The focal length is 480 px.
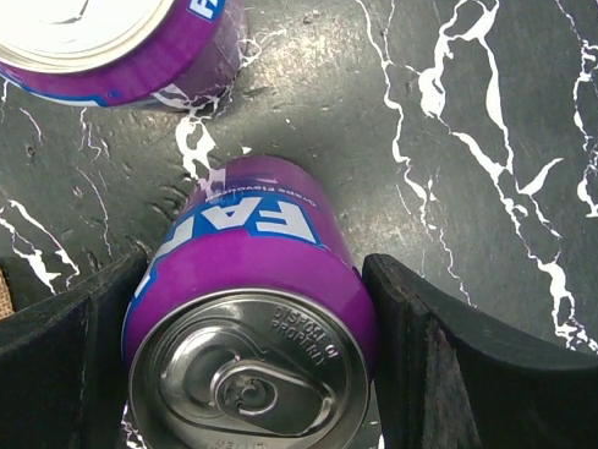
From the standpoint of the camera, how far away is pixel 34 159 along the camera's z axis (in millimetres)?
205

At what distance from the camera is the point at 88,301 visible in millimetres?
98

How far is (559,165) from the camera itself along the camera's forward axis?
0.220 metres

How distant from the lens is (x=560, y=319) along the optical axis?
23.7cm

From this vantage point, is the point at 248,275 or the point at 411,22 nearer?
the point at 248,275

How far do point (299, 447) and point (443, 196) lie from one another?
0.473 feet

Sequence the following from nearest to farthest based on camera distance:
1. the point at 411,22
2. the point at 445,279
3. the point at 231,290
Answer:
the point at 231,290
the point at 411,22
the point at 445,279

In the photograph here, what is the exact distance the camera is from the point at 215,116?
0.676 ft

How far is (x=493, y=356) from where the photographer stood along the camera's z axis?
0.070 meters

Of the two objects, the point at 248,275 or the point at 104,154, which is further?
the point at 104,154

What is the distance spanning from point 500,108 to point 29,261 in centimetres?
22.2

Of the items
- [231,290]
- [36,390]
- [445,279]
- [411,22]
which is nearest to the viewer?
[36,390]

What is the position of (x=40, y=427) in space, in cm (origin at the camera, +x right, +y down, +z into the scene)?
(-4.1, 3.2, 7.5)

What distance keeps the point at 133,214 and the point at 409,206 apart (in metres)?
0.124

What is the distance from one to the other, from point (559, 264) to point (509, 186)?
4.6cm

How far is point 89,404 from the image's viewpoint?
9.4cm

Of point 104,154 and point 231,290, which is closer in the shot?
point 231,290

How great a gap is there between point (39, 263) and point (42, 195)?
0.104 ft

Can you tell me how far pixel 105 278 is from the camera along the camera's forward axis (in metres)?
0.114

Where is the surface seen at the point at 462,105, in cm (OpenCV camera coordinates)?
(7.2, -5.2, 21.1)

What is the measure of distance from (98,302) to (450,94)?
0.561 ft

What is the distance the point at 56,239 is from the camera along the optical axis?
0.699ft

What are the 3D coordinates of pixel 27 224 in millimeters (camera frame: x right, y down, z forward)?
(-122, 0, 211)
